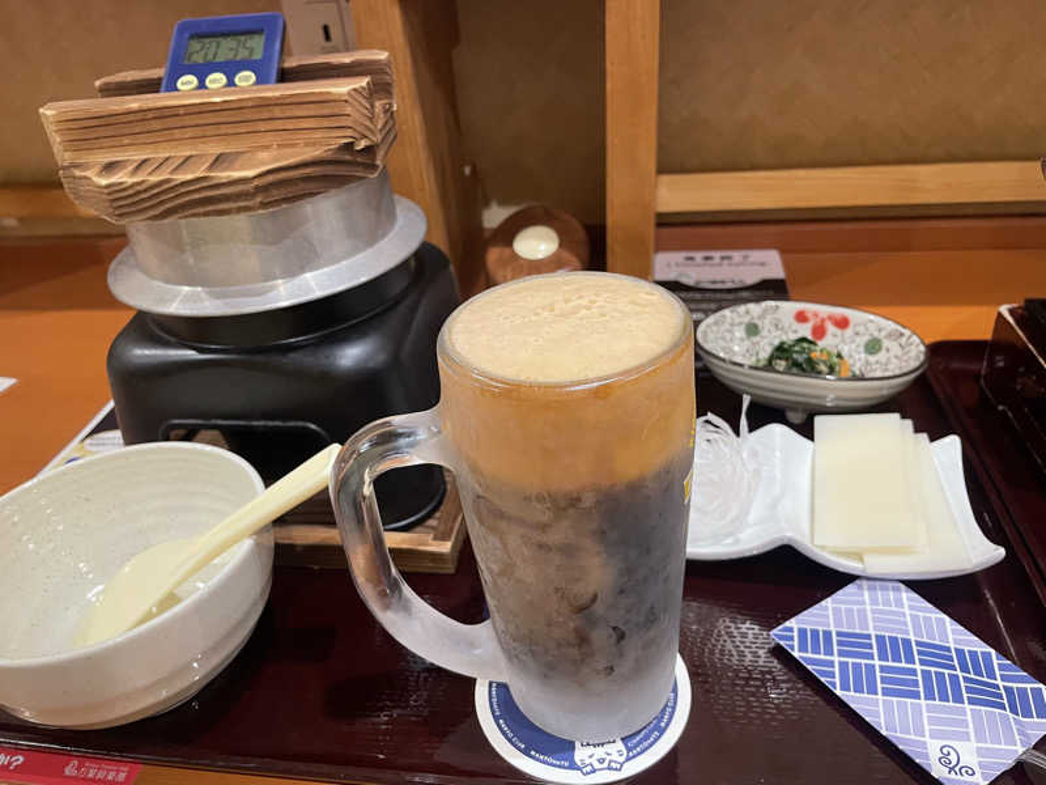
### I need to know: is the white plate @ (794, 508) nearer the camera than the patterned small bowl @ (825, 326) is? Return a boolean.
True

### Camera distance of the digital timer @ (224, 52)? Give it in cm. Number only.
47.3

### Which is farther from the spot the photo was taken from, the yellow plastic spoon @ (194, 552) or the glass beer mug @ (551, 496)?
yellow plastic spoon

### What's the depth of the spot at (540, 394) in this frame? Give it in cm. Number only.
31.0

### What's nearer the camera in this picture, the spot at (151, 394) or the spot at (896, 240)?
spot at (151, 394)

